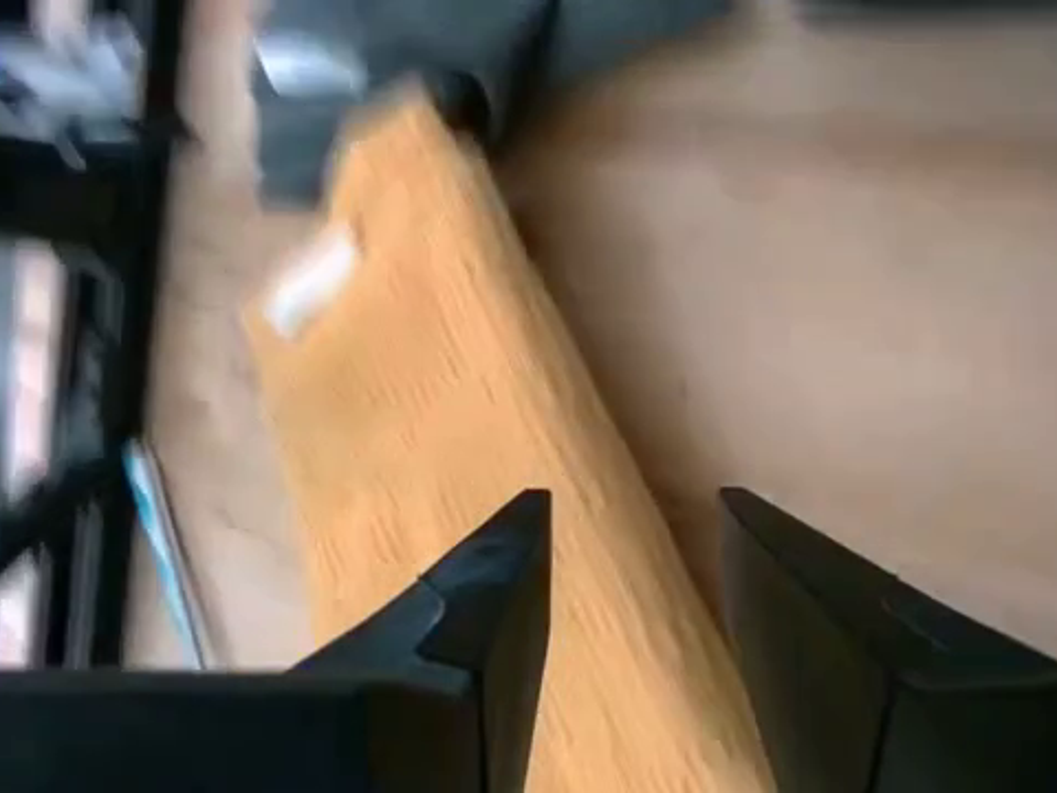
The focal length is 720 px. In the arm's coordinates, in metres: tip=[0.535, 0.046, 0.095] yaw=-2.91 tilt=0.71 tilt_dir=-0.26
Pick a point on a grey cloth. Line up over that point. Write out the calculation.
Grey cloth: pixel (494, 51)
Where the gripper would land: (830, 455)
Gap right in the image ≈ -0.090 m
Gap up in the image ≈ 0.114 m
Image right, in the arm's axes = (cos(yaw), sin(yaw)) = (cos(-2.91), sin(-2.91)) = (-0.973, -0.230)
Image up, in the arm's axes = (-sin(yaw), cos(yaw)) = (0.230, -0.973)
Move = gap right × image right + gap up × image up = -0.090 × (-0.973, -0.230) + 0.114 × (0.230, -0.973) = (0.114, -0.090) m
Goal = tip + move = (0.535, 0.046) + (0.114, -0.090) = (0.649, -0.044) m
Length of the move = √(0.114² + (-0.090)²) = 0.145 m
Lined up before moving (within 0.02 m)? 0.145 ≥ 0.02, so no
